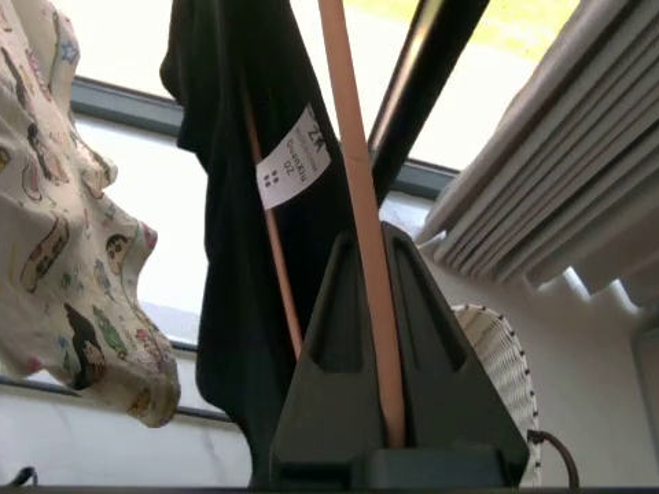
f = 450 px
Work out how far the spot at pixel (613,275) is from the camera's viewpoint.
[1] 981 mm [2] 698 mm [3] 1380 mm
3

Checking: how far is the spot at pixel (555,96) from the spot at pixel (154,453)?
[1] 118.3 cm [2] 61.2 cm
1

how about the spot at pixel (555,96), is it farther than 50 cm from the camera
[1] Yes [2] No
1

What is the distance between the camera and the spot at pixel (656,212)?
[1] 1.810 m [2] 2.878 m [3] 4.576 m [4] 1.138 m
4

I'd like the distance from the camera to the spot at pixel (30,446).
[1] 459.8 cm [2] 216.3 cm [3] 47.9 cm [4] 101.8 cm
4

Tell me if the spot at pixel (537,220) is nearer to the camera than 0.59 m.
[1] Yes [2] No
2

